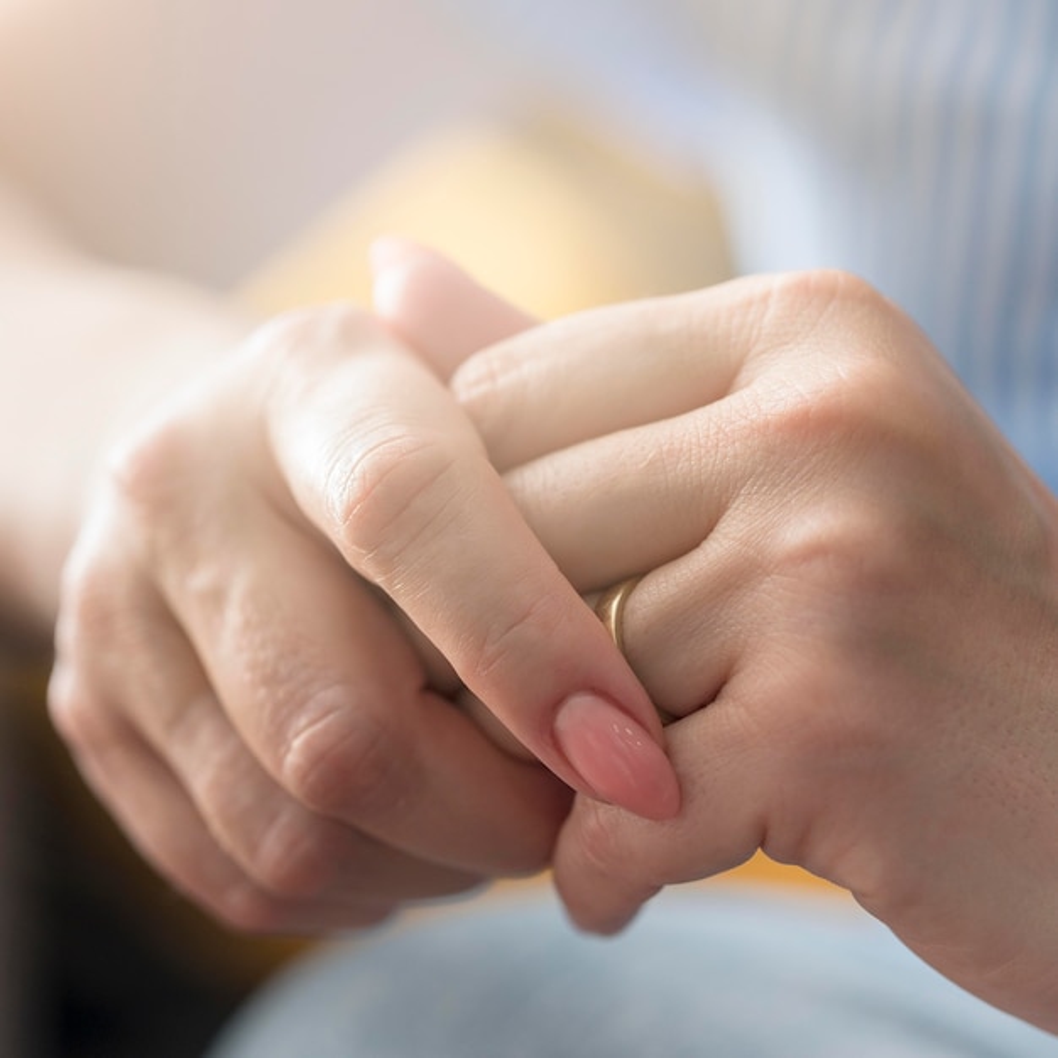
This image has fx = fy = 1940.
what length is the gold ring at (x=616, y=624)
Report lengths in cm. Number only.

1.8

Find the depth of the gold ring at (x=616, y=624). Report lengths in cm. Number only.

23.6

